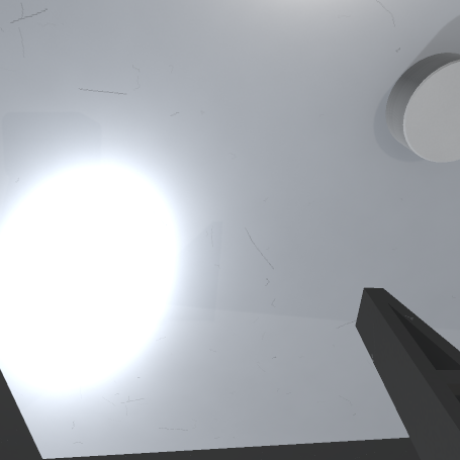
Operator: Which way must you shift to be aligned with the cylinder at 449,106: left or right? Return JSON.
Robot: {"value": "right"}
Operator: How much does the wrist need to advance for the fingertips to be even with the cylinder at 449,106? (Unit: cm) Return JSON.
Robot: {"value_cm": 9.7}
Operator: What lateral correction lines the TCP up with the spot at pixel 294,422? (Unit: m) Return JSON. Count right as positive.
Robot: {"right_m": 0.085}
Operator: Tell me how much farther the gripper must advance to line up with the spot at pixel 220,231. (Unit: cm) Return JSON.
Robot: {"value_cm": 12.0}
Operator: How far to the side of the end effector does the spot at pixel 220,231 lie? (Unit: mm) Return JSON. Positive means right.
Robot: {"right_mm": 23}
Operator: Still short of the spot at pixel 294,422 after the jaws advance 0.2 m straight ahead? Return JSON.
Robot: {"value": false}
